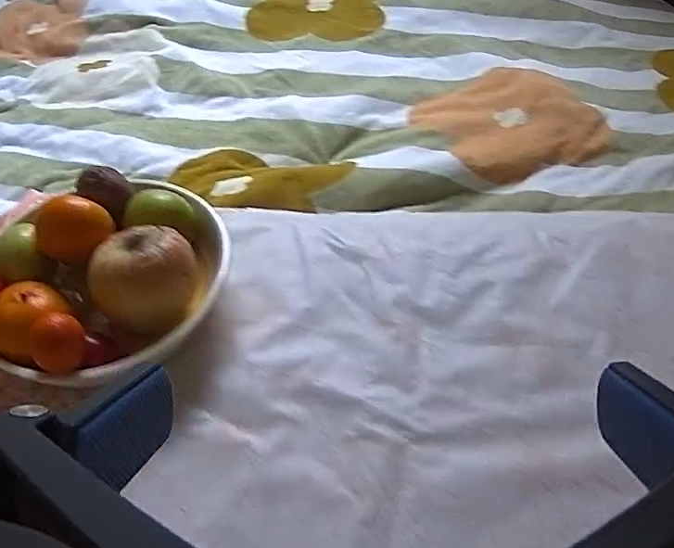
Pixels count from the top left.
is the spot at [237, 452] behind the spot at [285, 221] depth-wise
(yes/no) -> No
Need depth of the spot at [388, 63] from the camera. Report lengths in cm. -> 111.3 centimeters
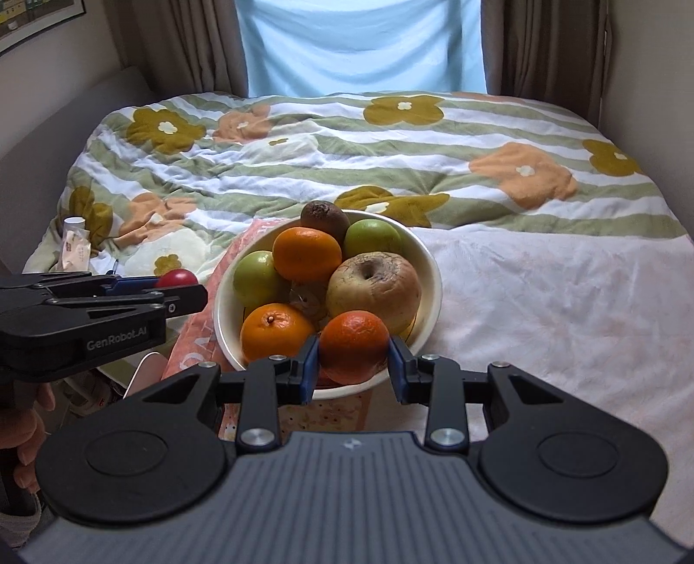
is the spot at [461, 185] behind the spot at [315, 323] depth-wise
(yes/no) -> Yes
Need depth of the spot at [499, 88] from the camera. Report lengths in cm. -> 119.8 centimeters
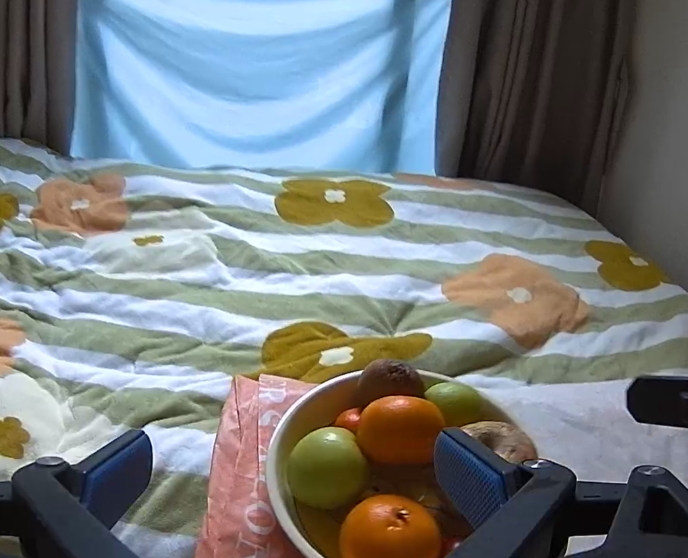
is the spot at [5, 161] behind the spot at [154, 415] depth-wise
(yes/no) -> Yes
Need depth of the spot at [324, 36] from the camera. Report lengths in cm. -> 147.6 centimeters
